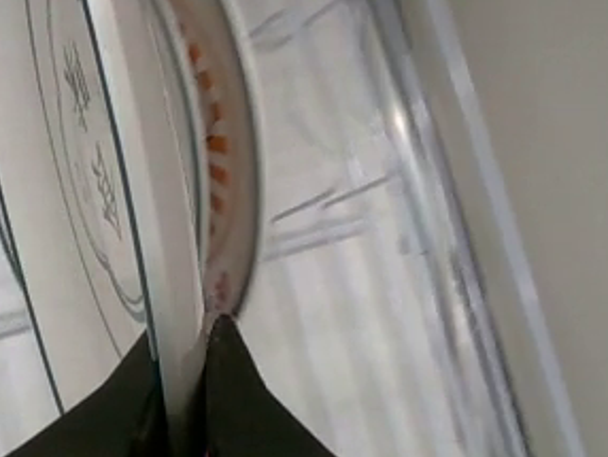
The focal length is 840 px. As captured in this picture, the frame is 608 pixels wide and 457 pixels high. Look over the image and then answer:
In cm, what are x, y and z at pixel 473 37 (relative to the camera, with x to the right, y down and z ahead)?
(8.7, -9.9, 44.3)

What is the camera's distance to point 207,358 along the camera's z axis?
0.12 meters

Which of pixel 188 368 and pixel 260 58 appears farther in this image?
pixel 260 58

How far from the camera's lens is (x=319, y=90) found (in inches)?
17.77

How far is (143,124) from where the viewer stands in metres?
0.11

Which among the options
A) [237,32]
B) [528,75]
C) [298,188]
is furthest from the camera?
[298,188]

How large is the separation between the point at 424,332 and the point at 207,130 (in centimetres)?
23.4

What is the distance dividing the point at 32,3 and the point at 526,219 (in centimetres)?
31.1

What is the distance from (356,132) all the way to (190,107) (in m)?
0.22

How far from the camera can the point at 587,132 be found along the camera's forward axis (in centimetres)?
38.6

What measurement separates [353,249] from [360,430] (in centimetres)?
9.4

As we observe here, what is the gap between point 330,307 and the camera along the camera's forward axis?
438mm

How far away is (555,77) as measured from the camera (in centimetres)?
39.5

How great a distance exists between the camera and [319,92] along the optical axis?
0.45 metres

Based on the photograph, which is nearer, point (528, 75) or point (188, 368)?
point (188, 368)

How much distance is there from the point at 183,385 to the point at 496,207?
0.37 meters

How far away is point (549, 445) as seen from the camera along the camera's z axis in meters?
0.46

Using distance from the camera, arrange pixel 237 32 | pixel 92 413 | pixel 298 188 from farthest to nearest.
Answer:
pixel 298 188
pixel 237 32
pixel 92 413

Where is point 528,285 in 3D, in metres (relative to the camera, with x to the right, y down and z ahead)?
(0.118, 0.031, 0.453)

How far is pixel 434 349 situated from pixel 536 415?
66mm

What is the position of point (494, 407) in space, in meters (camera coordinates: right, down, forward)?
(0.102, 0.097, 0.459)

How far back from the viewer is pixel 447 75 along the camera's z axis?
18.20 inches
